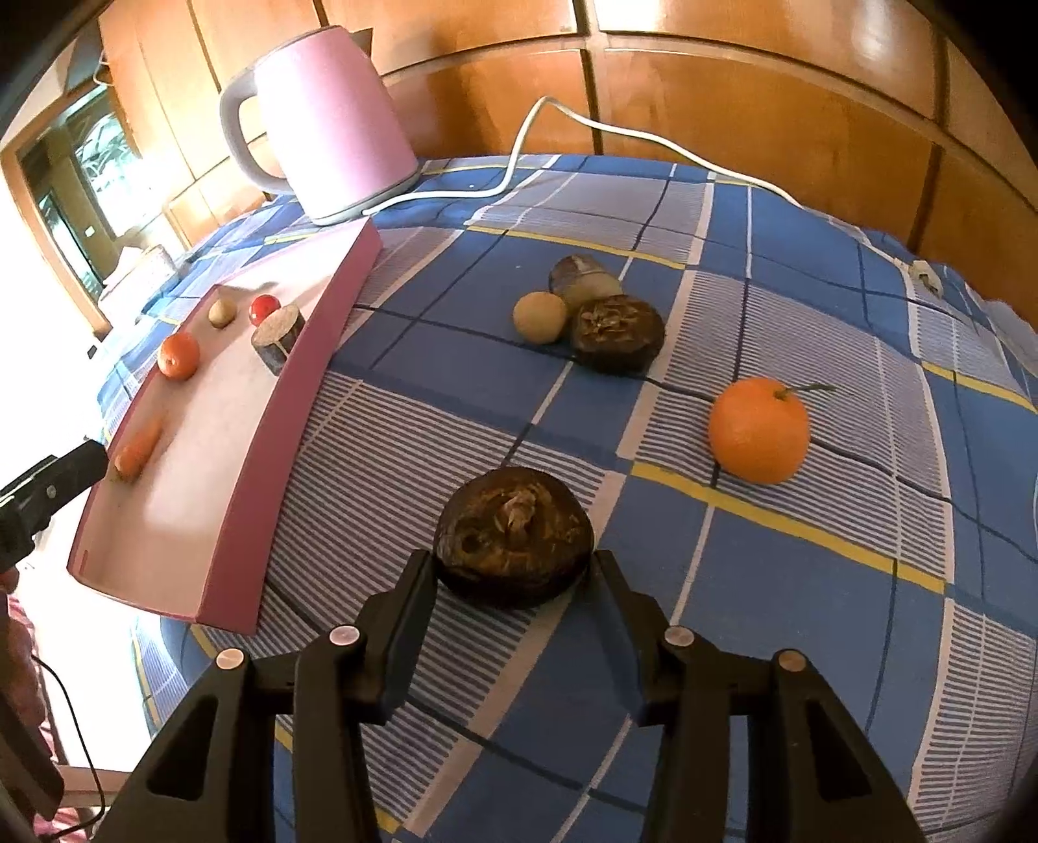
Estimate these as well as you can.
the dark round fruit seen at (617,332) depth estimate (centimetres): 16.1
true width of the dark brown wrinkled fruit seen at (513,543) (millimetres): 45
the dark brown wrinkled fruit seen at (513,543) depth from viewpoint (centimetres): 10.6
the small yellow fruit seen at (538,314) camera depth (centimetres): 17.6
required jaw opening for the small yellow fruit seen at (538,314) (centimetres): 2.5
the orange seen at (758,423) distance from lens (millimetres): 116
